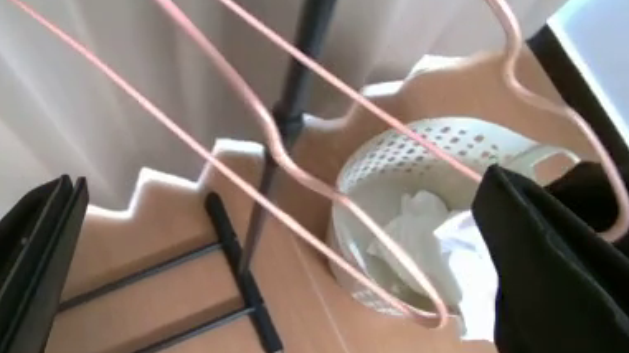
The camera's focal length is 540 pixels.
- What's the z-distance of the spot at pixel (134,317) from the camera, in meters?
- 1.122 meters
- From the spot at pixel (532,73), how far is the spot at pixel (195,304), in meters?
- 1.041 meters
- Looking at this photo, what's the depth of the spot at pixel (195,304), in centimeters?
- 115.7 centimeters
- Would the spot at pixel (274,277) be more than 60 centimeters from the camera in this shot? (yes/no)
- Yes
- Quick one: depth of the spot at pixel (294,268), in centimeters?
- 123.1 centimeters
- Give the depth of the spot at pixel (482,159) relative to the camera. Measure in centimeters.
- 114.3 centimeters
